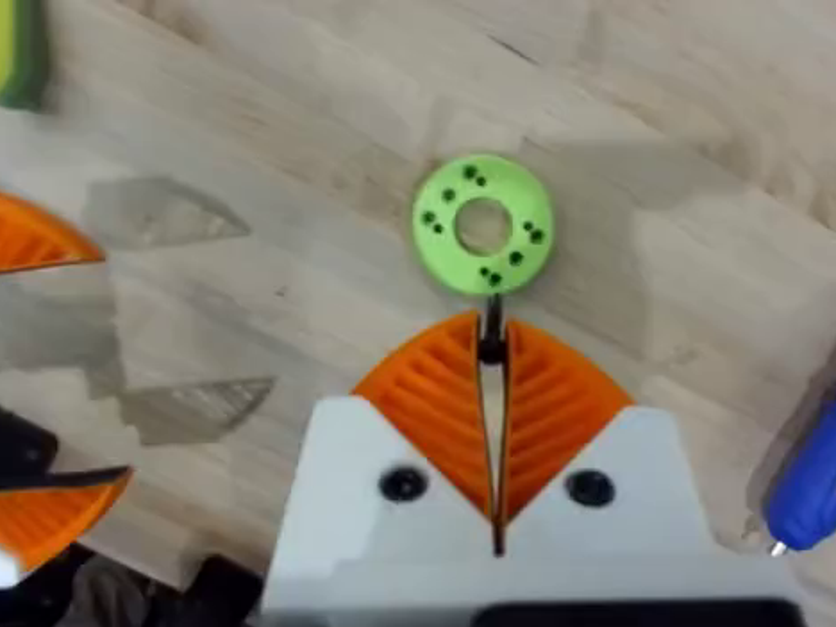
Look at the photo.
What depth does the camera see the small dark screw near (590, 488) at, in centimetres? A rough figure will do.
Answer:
14 centimetres.
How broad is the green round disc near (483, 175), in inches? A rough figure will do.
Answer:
3 inches.
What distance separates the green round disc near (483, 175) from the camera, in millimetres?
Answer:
401 millimetres.
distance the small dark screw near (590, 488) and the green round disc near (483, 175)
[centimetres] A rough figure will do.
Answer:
29 centimetres.
